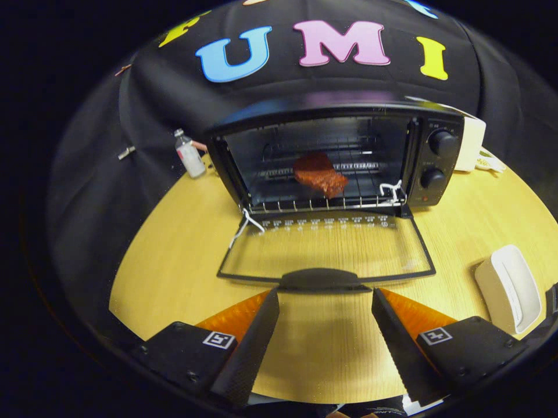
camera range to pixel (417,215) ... 24.9 centimeters
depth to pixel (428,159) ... 18.0 centimeters
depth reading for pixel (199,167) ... 53.8 centimeters
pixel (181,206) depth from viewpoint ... 46.6 centimeters
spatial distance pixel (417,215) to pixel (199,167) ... 57.2 centimeters
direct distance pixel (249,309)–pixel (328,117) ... 21.0 centimeters
